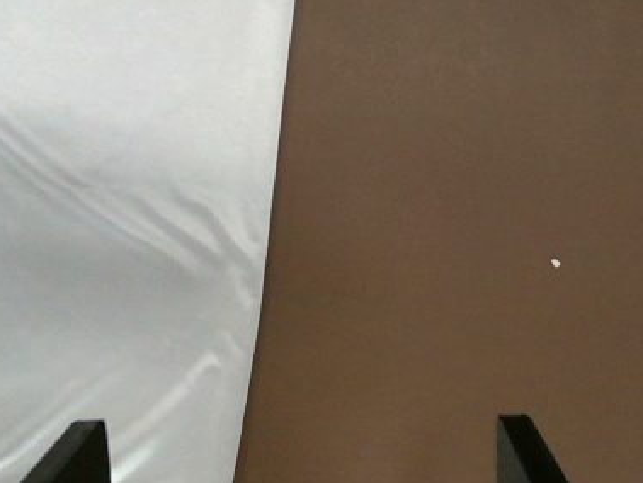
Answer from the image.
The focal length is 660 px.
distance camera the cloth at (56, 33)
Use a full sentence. The camera is separated from the cloth at (56, 33) by 615 millimetres.
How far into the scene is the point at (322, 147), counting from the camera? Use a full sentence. The point at (322, 147) lies at roughly 648 millimetres from the camera.
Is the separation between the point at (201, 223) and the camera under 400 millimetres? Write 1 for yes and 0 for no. 0
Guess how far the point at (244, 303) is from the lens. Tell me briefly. The camera depth at the point at (244, 303) is 678 millimetres.
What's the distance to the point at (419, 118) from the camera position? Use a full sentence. The distance from the camera to the point at (419, 118) comes out to 644 millimetres.
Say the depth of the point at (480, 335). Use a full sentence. The distance between the lens and the point at (480, 335) is 698 millimetres.
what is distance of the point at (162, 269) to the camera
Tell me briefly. The point at (162, 269) is at a depth of 669 millimetres.
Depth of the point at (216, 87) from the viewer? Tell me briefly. The point at (216, 87) sits 630 millimetres from the camera.
